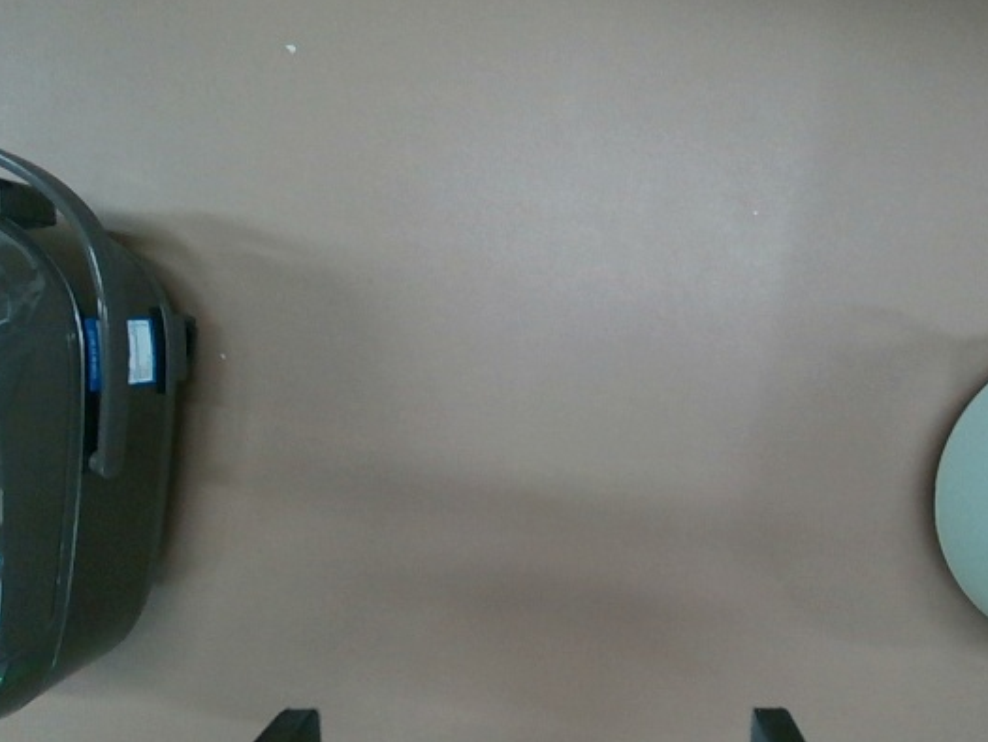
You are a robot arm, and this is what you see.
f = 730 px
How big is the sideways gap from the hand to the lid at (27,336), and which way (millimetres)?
318 left
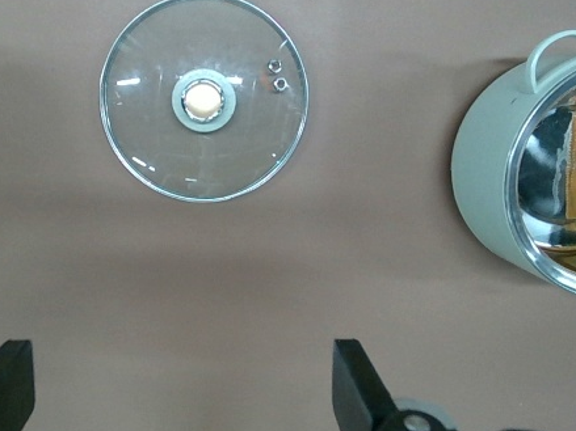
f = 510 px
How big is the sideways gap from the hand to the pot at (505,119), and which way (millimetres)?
291 right
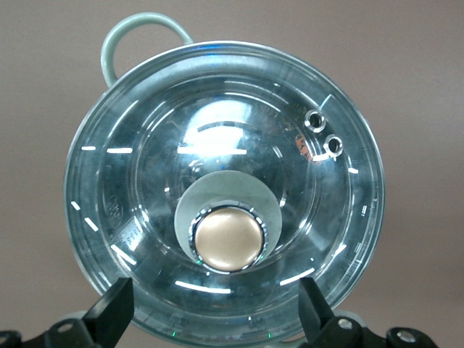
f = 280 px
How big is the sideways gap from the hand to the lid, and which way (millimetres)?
4 right
